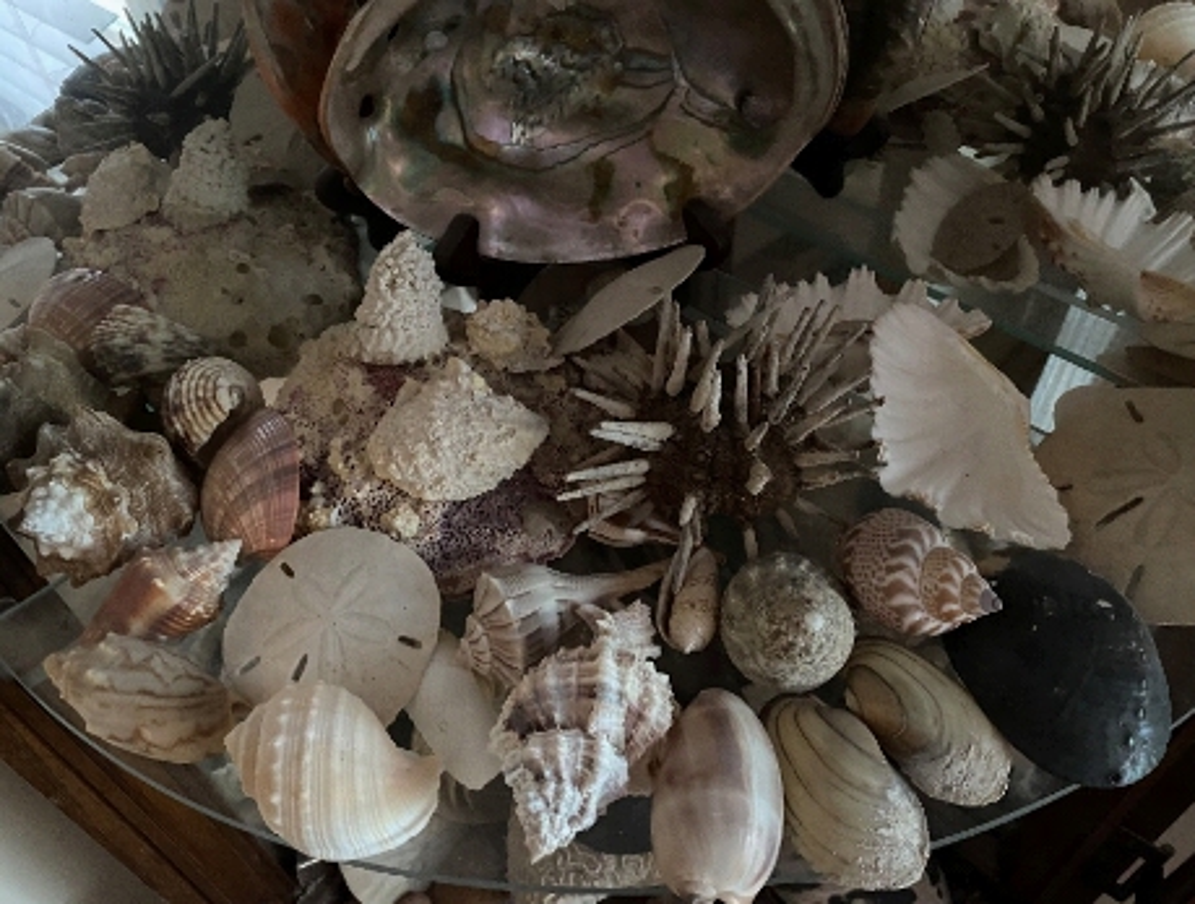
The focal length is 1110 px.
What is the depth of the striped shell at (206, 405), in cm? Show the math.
Edge pixels: (240, 364), (171, 438)
Actual span ≈ 4.3 cm
Span in pixels = sqrt((240 - 171)^2 + (438 - 364)^2) = 101 px
Distance from the camera = focal length * actual span / span in pixels = 1110 * 4.3 / 101 = 47.3 cm
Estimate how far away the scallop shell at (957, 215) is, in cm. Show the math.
Edge pixels: (892, 222), (1026, 222)
Actual span ≈ 7.3 cm
Span in pixels = 1026 - 892 = 134 px
Distance from the camera = focal length * actual span / span in pixels = 1110 * 7.3 / 134 = 60.5 cm
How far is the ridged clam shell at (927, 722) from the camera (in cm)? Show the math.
Edge pixels: (856, 643), (996, 801)
Actual span ≈ 8.3 cm
Span in pixels = sqrt((996 - 856)^2 + (801 - 643)^2) = 211 px
Distance from the camera = focal length * actual span / span in pixels = 1110 * 8.3 / 211 = 43.7 cm
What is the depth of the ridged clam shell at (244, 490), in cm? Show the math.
Edge pixels: (263, 406), (262, 555)
Actual span ≈ 6.1 cm
Span in pixels = sqrt((263 - 262)^2 + (555 - 406)^2) = 149 px
Distance from the camera = focal length * actual span / span in pixels = 1110 * 6.1 / 149 = 45.4 cm
